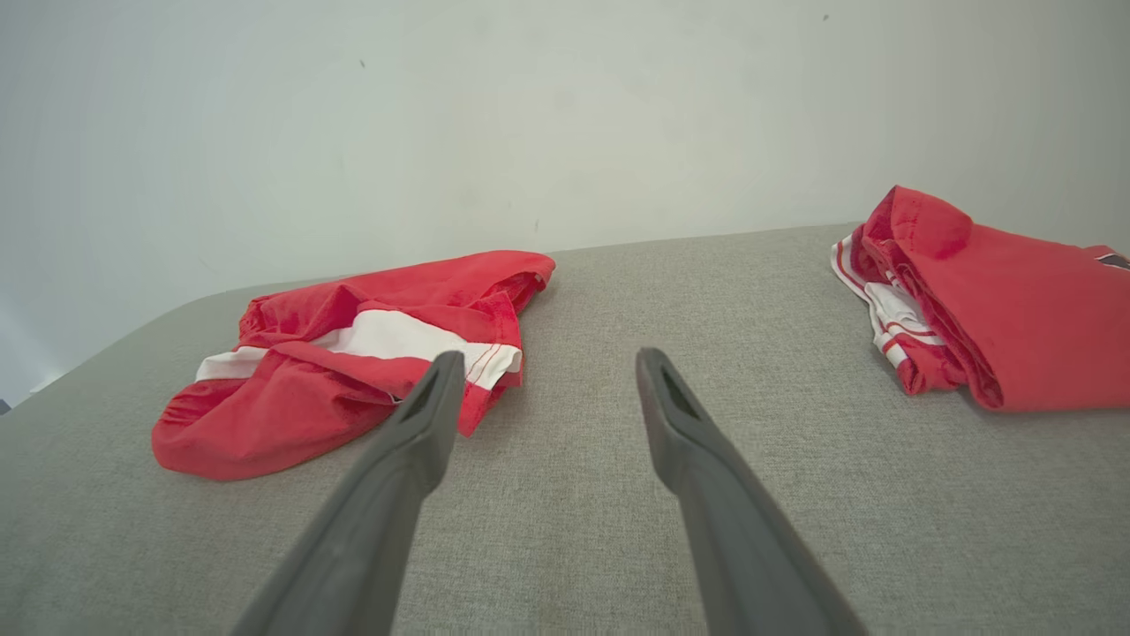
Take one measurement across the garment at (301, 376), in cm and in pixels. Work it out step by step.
True size ~ 25.3 cm
Edge pixels: (170, 402), (519, 335)
Size in pixels = sqrt((519 - 170)**2 + (402 - 335)**2) = 355 px
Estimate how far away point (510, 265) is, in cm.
35.7
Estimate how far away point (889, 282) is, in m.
0.290
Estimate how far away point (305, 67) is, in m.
0.558
